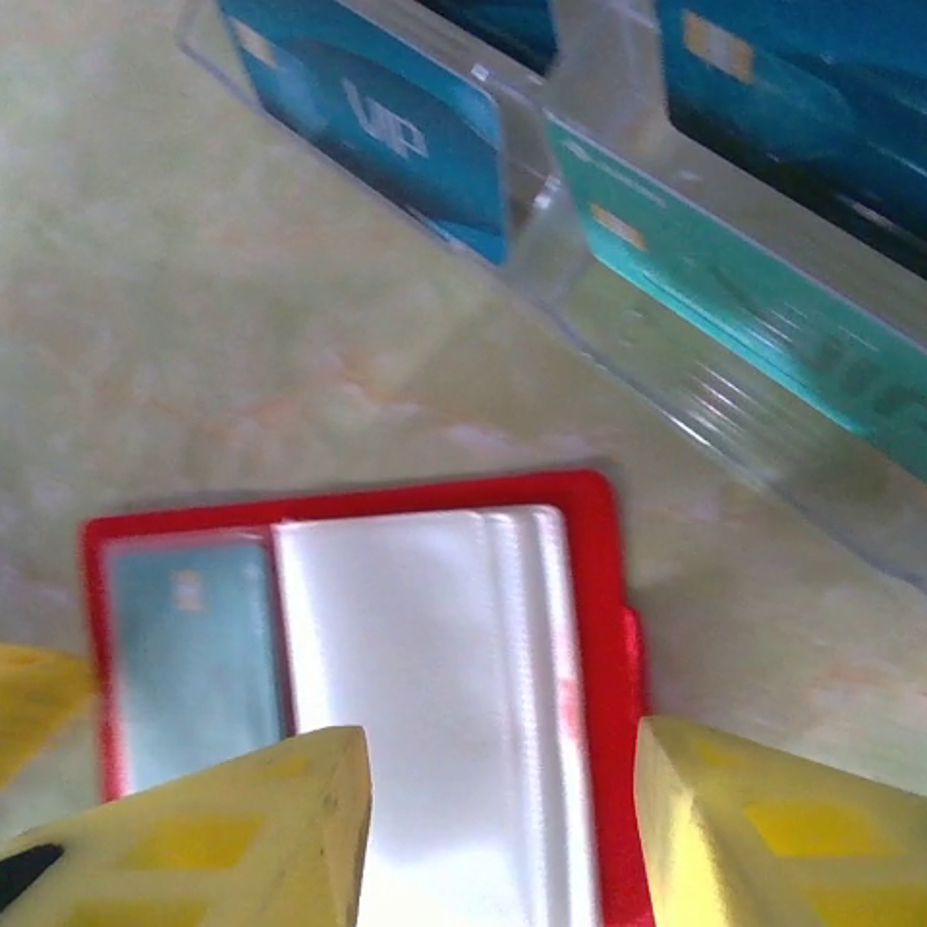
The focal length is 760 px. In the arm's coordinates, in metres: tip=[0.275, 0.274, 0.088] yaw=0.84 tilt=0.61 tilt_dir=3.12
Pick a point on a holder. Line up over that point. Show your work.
Holder: pixel (609, 580)
Going straight down, the gripper lands at: (643, 639)
Gap right in the picture ≈ -0.007 m
Gap up in the picture ≈ 0.012 m
Picture right, in the arm's axes = (cos(yaw), sin(yaw)) = (cos(0.84), sin(0.84)) = (0.667, 0.745)
Picture up, in the arm's axes = (-sin(yaw), cos(yaw)) = (-0.745, 0.667)
Move = gap right · picture right + gap up · picture up = -0.007 · (0.667, 0.745) + 0.012 · (-0.745, 0.667) = (-0.014, 0.003) m
Target = tip + move = (0.275, 0.274) + (-0.014, 0.003) = (0.261, 0.277) m
Distance to move = √((-0.014)² + 0.003²) = 0.014 m
Lined up before the move (within 0.02 m)? 0.014 < 0.02, so yes
